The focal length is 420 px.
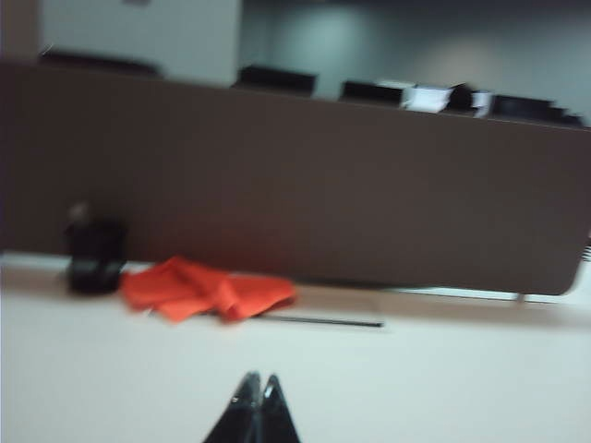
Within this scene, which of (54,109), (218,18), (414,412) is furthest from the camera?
(218,18)

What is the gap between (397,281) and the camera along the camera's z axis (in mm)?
810

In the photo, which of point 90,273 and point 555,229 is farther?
point 555,229

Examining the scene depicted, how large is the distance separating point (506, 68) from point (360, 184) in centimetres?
403.0

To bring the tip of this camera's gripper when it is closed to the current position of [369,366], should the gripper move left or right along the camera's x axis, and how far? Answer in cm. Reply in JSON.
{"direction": "right", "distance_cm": 10.1}

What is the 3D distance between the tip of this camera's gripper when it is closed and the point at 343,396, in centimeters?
46.2

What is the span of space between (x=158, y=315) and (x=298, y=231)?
0.276 meters

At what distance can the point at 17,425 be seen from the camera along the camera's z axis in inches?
16.67

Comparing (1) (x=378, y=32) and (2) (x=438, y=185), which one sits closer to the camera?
(2) (x=438, y=185)

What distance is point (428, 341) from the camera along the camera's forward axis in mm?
665

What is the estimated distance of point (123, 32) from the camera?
79.07 inches

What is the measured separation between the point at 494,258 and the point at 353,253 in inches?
10.71

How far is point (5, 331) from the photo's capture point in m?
0.570

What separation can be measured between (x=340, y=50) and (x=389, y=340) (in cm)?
385.2

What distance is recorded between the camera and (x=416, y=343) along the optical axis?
65.2 centimetres

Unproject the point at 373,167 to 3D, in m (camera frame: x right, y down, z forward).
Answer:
(0.123, -0.097, 0.733)

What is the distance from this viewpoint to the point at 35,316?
61.5 cm

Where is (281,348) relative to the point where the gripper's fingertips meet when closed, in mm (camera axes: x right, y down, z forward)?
(-23, 143, 507)

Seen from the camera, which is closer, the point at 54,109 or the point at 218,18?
the point at 54,109

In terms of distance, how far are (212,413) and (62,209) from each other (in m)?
0.479

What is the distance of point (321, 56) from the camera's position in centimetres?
405.1

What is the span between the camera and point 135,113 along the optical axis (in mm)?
689

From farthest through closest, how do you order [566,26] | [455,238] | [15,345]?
[566,26] → [455,238] → [15,345]

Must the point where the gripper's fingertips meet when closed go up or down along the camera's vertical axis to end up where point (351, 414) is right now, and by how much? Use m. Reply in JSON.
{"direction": "down", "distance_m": 0.185}

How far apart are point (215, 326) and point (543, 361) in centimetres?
50.3

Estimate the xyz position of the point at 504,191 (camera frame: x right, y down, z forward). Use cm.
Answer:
(36.3, -5.6, 75.9)

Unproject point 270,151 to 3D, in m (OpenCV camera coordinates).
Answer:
(-0.057, -0.122, 0.718)
